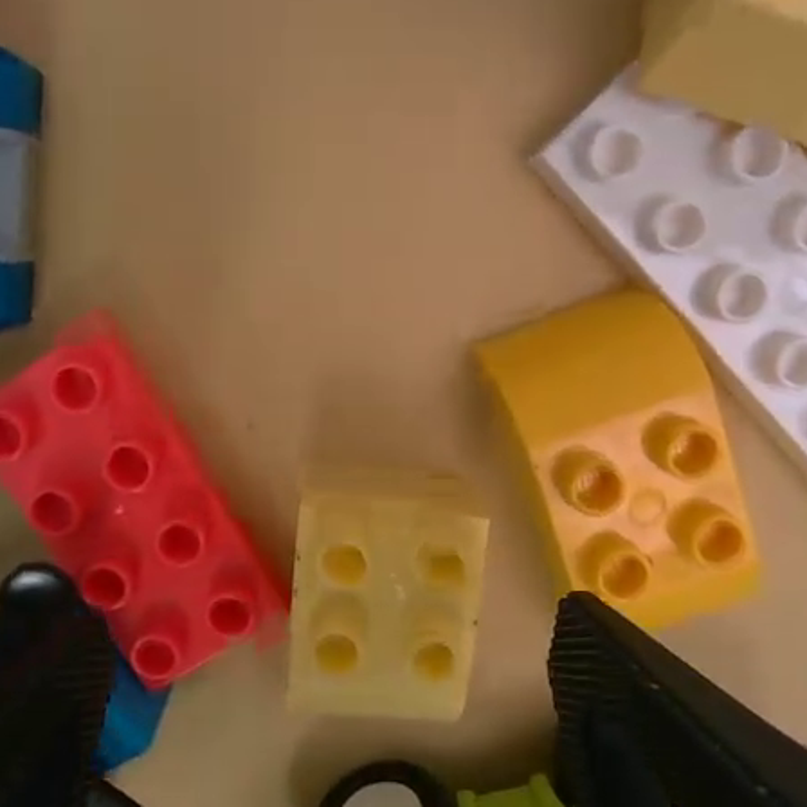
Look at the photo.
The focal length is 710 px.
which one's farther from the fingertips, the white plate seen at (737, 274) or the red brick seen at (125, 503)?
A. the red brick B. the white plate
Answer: B.
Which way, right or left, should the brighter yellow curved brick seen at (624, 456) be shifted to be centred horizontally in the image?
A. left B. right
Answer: A.
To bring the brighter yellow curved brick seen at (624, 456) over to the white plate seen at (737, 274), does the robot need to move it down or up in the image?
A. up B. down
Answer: A.
